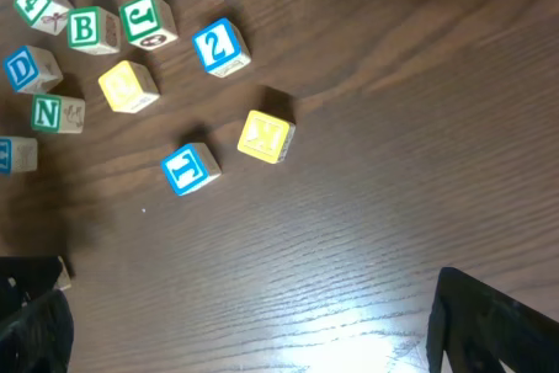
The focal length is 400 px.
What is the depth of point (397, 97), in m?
0.282
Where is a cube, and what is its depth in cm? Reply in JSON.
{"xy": [147, 14], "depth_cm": 30.0}
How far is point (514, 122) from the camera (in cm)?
26.3
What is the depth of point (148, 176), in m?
0.341
